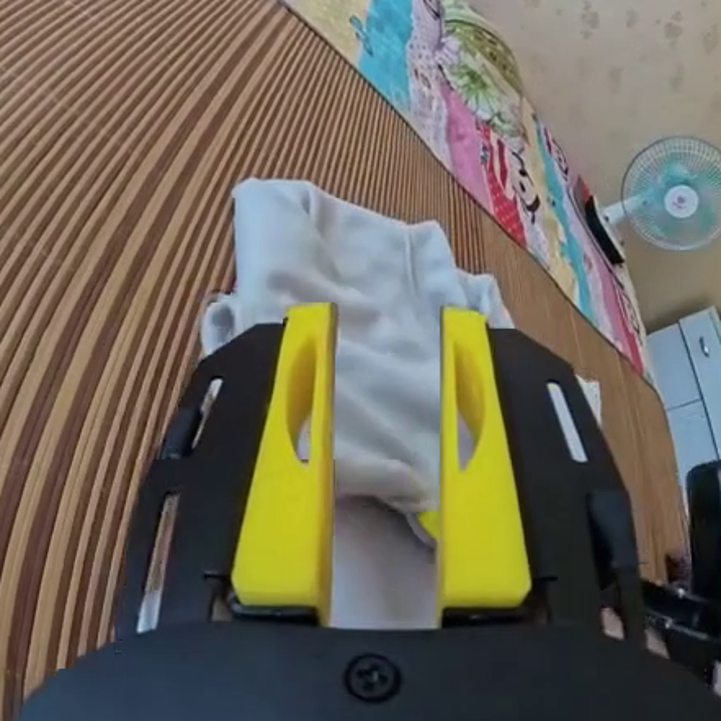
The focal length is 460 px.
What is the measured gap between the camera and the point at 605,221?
1.396 meters

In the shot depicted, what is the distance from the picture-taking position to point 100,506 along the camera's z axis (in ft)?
0.662

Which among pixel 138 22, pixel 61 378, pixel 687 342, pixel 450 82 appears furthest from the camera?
pixel 687 342

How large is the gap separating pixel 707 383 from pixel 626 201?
119.8 cm

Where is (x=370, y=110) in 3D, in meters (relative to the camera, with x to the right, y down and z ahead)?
(0.009, -0.311, 0.522)

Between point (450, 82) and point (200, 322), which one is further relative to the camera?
point (450, 82)

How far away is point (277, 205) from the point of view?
309 mm

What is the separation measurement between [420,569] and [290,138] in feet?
1.275

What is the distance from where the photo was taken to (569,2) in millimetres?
1005

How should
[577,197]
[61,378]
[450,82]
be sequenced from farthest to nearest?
[577,197], [450,82], [61,378]

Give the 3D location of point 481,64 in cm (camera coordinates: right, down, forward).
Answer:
(28.1, -69.9, 92.3)

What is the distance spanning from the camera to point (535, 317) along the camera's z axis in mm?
714

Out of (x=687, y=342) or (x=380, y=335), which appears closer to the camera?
(x=380, y=335)

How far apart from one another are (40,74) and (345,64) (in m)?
0.403

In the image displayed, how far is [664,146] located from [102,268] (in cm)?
154.5

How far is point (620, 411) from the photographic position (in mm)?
911

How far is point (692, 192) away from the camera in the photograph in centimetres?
115.2

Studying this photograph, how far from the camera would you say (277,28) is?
42.9 cm

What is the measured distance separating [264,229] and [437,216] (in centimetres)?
33.5

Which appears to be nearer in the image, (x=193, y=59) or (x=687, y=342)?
(x=193, y=59)

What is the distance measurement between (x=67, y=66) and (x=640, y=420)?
4.023 ft

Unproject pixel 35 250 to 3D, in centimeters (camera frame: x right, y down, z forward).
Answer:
(-17.6, -5.4, 20.8)

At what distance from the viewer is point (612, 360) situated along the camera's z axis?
0.987 meters
